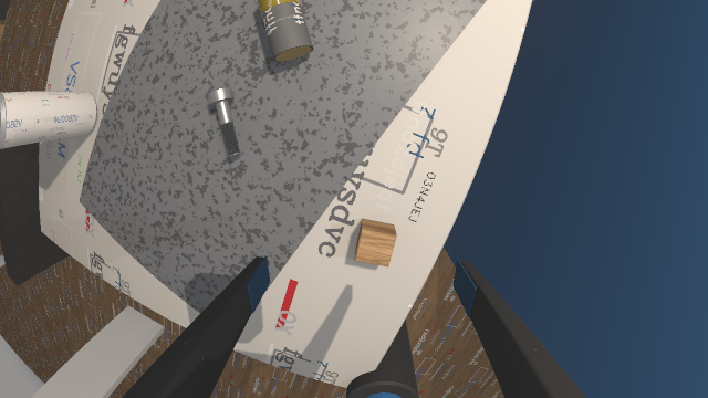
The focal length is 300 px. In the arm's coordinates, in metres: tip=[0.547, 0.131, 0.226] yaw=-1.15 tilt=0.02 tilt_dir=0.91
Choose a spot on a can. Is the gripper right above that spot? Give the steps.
Can: at (44, 116)
Spot straight below the gripper: (364, 191)
Error right in the image ≈ -0.305 m
Error up in the image ≈ 0.092 m
Image right, in the arm's axes = (cos(yaw), sin(yaw)) = (cos(-1.15), sin(-1.15)) = (0.408, -0.913)
Image up, in the arm's axes = (-sin(yaw), cos(yaw)) = (0.913, 0.408)
Move = error right × image right + error up × image up = -0.305 × (0.408, -0.913) + 0.092 × (0.913, 0.408) = (-0.040, 0.316) m
New position = tip + move = (0.547, 0.131) + (-0.040, 0.316) = (0.507, 0.447) m
Distance to move = √((-0.040)² + 0.316²) = 0.319 m
Lined up (within 0.02 m)? 0.319 ≥ 0.02, so no
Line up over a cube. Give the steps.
Cube: at (375, 242)
Spot straight below the gripper: (364, 191)
Error right in the image ≈ 0.010 m
Error up in the image ≈ -0.035 m
Image right, in the arm's axes = (cos(yaw), sin(yaw)) = (cos(-1.15), sin(-1.15)) = (0.408, -0.913)
Image up, in the arm's axes = (-sin(yaw), cos(yaw)) = (0.913, 0.408)
Move = error right × image right + error up × image up = 0.010 × (0.408, -0.913) + (-0.035) × (0.913, 0.408) = (-0.028, -0.023) m
New position = tip + move = (0.547, 0.131) + (-0.028, -0.023) = (0.519, 0.108) m
Distance to move = √((-0.028)² + (-0.023)²) = 0.036 m
Lined up before the move (within 0.02 m)? 0.036 ≥ 0.02, so no
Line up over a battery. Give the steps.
Battery: at (285, 29)
Spot straight below the gripper: (364, 191)
Error right in the image ≈ -0.059 m
Error up in the image ≈ 0.133 m
Image right, in the arm's axes = (cos(yaw), sin(yaw)) = (cos(-1.15), sin(-1.15)) = (0.408, -0.913)
Image up, in the arm's axes = (-sin(yaw), cos(yaw)) = (0.913, 0.408)
Move = error right × image right + error up × image up = -0.059 × (0.408, -0.913) + 0.133 × (0.913, 0.408) = (0.097, 0.108) m
New position = tip + move = (0.547, 0.131) + (0.097, 0.108) = (0.644, 0.239) m
Distance to move = √(0.097² + 0.108²) = 0.145 m
Lined up before the move (within 0.02 m)? 0.145 ≥ 0.02, so no
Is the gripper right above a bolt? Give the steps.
Bolt: at (225, 116)
Spot straight below the gripper: (364, 191)
Error right in the image ≈ -0.117 m
Error up in the image ≈ 0.068 m
Image right, in the arm's axes = (cos(yaw), sin(yaw)) = (cos(-1.15), sin(-1.15)) = (0.408, -0.913)
Image up, in the arm's axes = (-sin(yaw), cos(yaw)) = (0.913, 0.408)
Move = error right × image right + error up × image up = -0.117 × (0.408, -0.913) + 0.068 × (0.913, 0.408) = (0.014, 0.135) m
New position = tip + move = (0.547, 0.131) + (0.014, 0.135) = (0.561, 0.266) m
Distance to move = √(0.014² + 0.135²) = 0.136 m
Lined up (within 0.02 m)? 0.136 ≥ 0.02, so no
